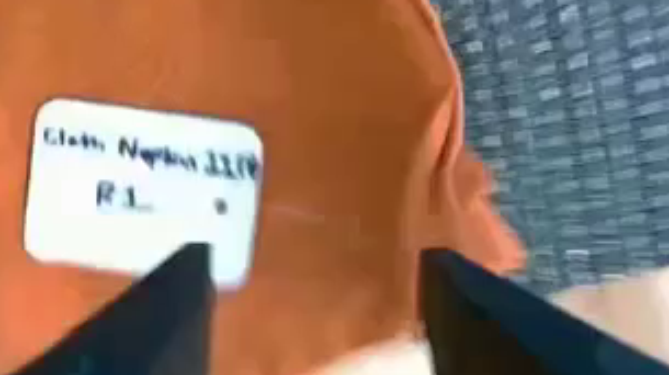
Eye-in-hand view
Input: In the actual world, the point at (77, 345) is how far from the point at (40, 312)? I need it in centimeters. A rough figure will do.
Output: ~10cm.
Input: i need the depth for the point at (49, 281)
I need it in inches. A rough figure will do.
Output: ~6in.
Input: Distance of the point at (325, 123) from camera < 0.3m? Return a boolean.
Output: True
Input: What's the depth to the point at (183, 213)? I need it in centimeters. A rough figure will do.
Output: ~16cm.
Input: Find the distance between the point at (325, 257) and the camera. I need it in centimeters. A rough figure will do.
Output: ~16cm.
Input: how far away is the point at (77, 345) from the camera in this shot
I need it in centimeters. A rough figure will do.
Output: ~7cm.
